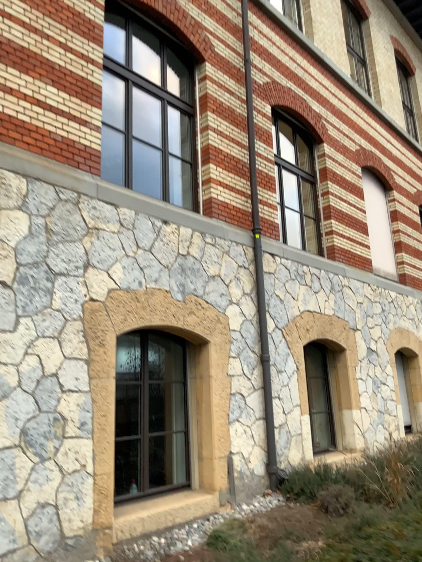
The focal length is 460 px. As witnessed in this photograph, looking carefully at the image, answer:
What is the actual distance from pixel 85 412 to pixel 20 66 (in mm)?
3268

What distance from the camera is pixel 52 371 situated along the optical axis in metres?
3.94

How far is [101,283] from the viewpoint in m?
4.51

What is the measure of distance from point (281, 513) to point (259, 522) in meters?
0.36

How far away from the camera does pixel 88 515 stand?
154 inches

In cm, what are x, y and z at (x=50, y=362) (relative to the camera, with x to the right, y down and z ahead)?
(-135, 74, 393)

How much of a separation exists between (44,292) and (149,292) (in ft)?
3.98

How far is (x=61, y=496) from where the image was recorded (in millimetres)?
3783

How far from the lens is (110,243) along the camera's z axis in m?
4.71

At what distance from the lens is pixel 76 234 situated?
4.40 metres

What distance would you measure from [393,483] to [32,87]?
16.6ft

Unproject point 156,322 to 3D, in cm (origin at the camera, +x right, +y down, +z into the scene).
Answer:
(-56, 50, 484)

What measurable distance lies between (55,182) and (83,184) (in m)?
0.31

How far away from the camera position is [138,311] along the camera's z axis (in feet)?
15.6

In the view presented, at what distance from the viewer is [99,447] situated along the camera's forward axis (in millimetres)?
4098

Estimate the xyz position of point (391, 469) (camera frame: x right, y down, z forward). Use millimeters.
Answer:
(1719, 1850, 4410)

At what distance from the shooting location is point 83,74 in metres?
4.98

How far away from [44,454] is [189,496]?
1.85 meters
